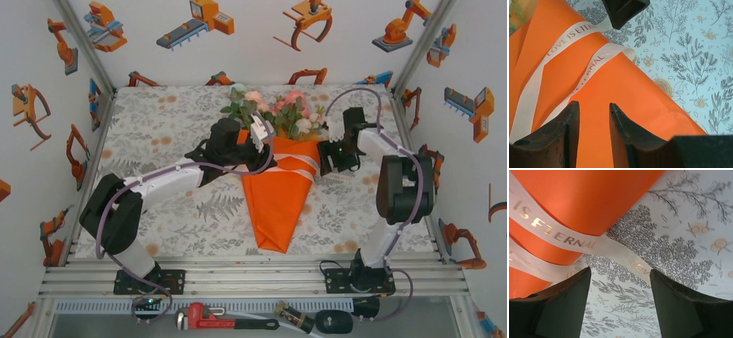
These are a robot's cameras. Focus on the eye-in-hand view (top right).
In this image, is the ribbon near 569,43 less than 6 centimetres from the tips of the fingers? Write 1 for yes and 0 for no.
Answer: 0
